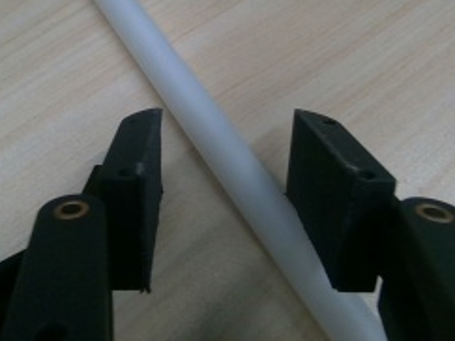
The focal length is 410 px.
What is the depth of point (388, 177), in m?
0.068
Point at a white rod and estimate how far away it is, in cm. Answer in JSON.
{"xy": [347, 319], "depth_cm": 8.0}
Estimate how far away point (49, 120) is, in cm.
12.1
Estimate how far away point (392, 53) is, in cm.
13.4
